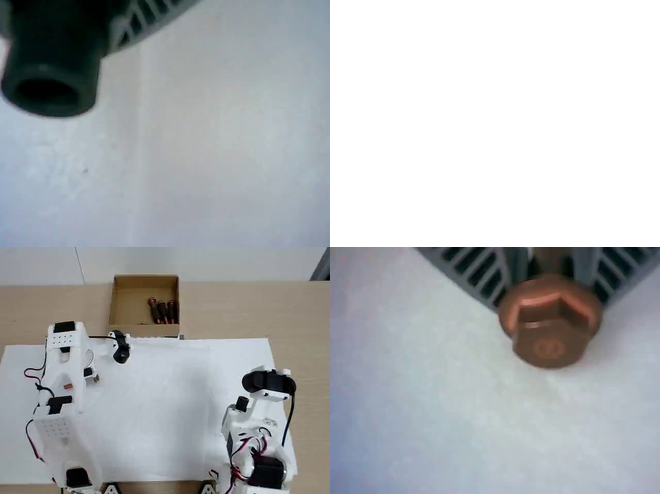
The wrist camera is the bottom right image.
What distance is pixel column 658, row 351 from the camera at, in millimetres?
146 millimetres
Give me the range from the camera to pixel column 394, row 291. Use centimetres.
9.6 centimetres
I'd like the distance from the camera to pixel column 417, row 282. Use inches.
3.8 inches
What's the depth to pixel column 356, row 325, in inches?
3.9 inches
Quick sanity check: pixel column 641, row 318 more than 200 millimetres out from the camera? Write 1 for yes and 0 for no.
0
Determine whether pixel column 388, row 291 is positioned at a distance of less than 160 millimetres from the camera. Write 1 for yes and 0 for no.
1
